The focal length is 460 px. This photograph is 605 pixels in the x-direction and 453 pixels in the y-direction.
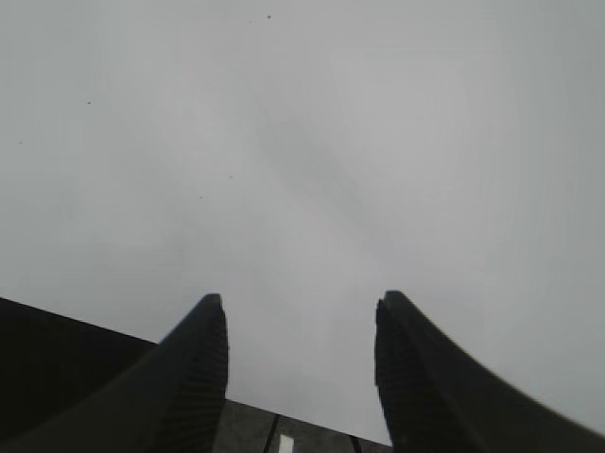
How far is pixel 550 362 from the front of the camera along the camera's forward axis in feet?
1.100

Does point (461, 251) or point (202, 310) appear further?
point (461, 251)

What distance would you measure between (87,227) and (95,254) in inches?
0.71

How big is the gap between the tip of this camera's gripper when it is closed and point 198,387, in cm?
4.1

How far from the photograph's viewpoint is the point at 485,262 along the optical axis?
321 mm

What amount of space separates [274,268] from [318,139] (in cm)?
9.1

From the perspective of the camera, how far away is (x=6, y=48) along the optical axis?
282mm

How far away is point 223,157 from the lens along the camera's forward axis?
0.300m

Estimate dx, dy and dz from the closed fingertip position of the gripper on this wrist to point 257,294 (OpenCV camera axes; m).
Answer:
(-0.031, 0.033, 0.194)

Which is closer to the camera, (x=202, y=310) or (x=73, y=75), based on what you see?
(x=202, y=310)

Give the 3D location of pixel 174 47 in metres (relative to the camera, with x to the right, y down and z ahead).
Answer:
(-0.080, -0.100, 0.288)

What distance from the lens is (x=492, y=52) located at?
30.0cm

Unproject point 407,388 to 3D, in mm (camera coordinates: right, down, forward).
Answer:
(20, 35, 92)

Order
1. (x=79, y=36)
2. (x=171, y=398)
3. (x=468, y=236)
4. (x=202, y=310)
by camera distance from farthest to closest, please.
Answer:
1. (x=468, y=236)
2. (x=79, y=36)
3. (x=202, y=310)
4. (x=171, y=398)

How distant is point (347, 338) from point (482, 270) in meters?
0.105

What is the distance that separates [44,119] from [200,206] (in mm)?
108

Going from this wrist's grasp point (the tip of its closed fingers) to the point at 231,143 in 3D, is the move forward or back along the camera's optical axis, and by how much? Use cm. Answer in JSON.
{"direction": "forward", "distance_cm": 17.8}

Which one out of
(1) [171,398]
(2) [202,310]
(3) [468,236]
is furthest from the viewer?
(3) [468,236]

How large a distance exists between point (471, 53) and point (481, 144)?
0.059m

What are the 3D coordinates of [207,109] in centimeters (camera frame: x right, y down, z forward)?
(-6.2, -6.3, 29.5)

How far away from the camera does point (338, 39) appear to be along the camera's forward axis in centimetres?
29.3

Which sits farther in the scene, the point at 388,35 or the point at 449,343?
the point at 388,35

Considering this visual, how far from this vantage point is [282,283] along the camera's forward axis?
31.5 cm

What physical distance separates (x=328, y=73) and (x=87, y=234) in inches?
7.36

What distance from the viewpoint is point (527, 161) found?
12.27 inches

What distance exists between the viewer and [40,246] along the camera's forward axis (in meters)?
0.302

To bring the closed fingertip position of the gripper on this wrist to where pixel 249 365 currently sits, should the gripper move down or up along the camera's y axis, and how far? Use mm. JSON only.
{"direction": "down", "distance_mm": 83}
